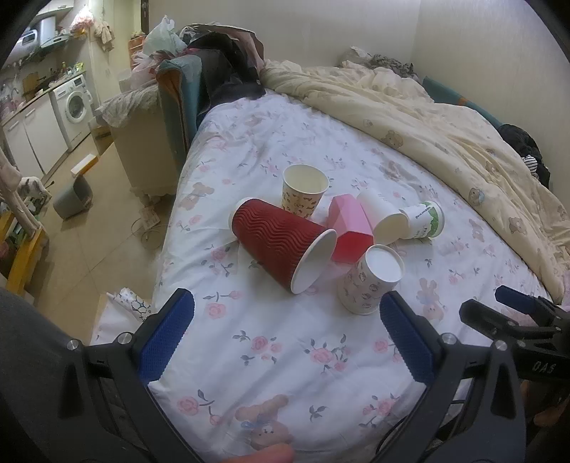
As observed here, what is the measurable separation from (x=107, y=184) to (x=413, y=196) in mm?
1590

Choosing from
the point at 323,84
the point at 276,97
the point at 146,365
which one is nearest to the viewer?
the point at 146,365

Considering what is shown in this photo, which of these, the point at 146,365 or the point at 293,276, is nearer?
the point at 146,365

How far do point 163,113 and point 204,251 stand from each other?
0.418 m

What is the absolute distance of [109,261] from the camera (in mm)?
757

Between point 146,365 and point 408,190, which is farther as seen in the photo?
point 408,190

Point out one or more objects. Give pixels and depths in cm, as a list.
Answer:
- floral sheet [285,338]: 21.9 cm
- plain white cup [383,217]: 29.0 cm
- pink cup [347,228]: 26.8 cm
- green-printed cup [424,219]: 30.7 cm
- red ribbed cup [280,246]: 23.1 cm
- bear-print cup [305,191]: 29.7 cm

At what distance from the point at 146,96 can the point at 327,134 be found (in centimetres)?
60.7

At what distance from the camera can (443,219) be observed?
0.309 m

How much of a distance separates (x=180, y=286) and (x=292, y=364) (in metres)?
0.152

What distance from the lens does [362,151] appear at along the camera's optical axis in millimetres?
526

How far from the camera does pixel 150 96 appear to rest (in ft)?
1.710

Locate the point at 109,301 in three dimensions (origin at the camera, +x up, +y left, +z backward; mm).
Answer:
(-218, 534, -476)

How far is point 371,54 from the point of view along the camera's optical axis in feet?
3.813

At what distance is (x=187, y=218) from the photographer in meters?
0.302

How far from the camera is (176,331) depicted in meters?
0.084

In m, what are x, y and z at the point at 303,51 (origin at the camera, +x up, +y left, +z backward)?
(1.269, -0.121, -1.182)

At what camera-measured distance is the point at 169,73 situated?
1.128 ft
